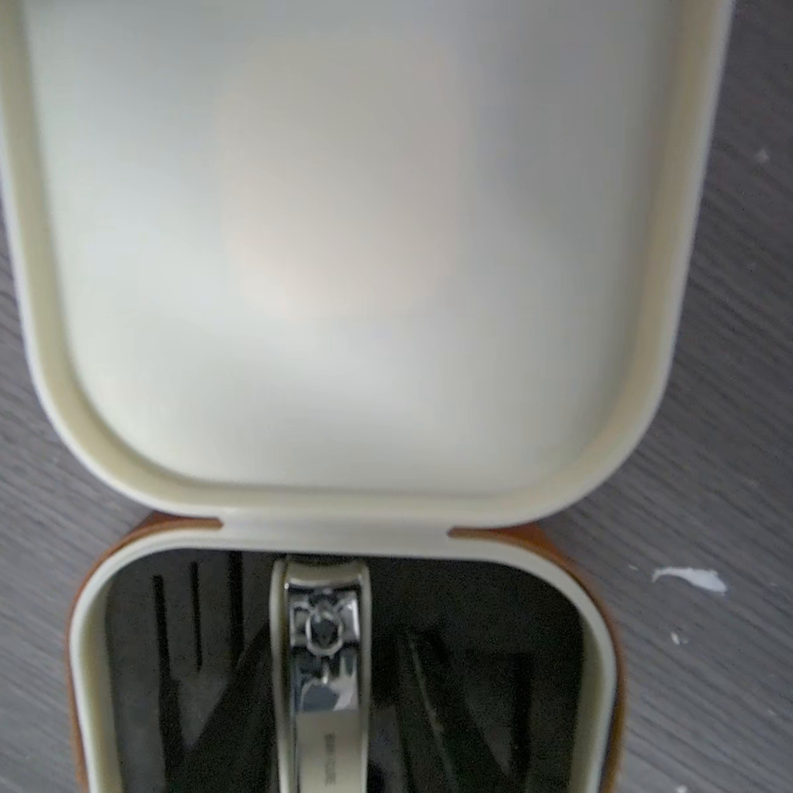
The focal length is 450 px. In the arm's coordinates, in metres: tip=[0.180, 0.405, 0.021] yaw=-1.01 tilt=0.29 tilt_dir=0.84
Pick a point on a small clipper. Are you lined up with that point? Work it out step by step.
Small clipper: pixel (320, 596)
Where the gripper would land: (358, 651)
Error right in the image ≈ -0.006 m
Error up in the image ≈ 0.019 m
Image right, in the arm's axes = (cos(yaw), sin(yaw)) = (cos(-1.01), sin(-1.01)) = (0.532, -0.847)
Image up, in the arm's axes = (-sin(yaw), cos(yaw)) = (0.847, 0.532)
Move = error right · image right + error up · image up = -0.006 · (0.532, -0.847) + 0.019 · (0.847, 0.532) = (0.013, 0.015) m
Target = tip + move = (0.180, 0.405) + (0.013, 0.015) = (0.193, 0.420) m
Length of the move = √(0.013² + 0.015²) = 0.01985 m
Lined up (within 0.02 m)? 0.01985 < 0.02, so yes
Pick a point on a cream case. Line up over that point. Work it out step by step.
Cream case: pixel (351, 219)
Where the gripper would land: (358, 651)
Error right in the image ≈ 0.000 m
Error up in the image ≈ 0.080 m
Image right, in the arm's axes = (cos(yaw), sin(yaw)) = (cos(-1.01), sin(-1.01)) = (0.532, -0.847)
Image up, in the arm's axes = (-sin(yaw), cos(yaw)) = (0.847, 0.532)
Move = error right · image right + error up · image up = 0.000 · (0.532, -0.847) + 0.080 · (0.847, 0.532) = (0.068, 0.043) m
Target = tip + move = (0.180, 0.405) + (0.068, 0.043) = (0.248, 0.448) m
Length of the move = √(0.068² + 0.043²) = 0.080 m
Lined up before the move (within 0.02 m)? 0.080 ≥ 0.02, so no
